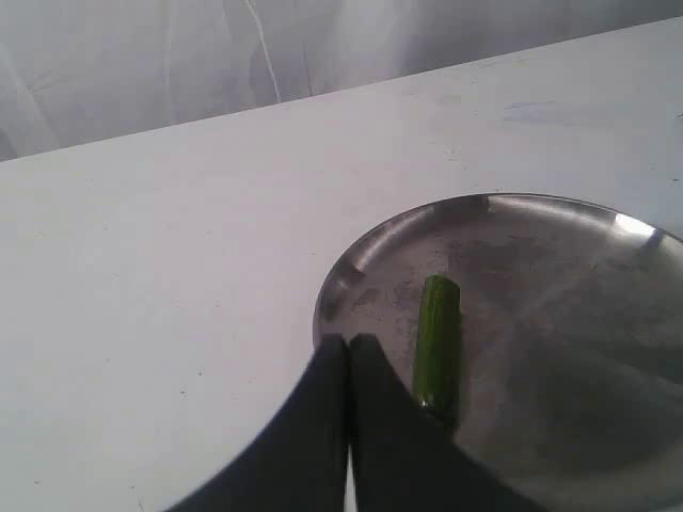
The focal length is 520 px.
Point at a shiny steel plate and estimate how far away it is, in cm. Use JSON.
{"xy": [555, 268], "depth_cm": 35.0}
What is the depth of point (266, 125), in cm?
63.6
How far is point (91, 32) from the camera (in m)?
0.65
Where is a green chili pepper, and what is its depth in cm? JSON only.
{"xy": [438, 341], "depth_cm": 29.0}
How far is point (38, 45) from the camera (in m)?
0.65
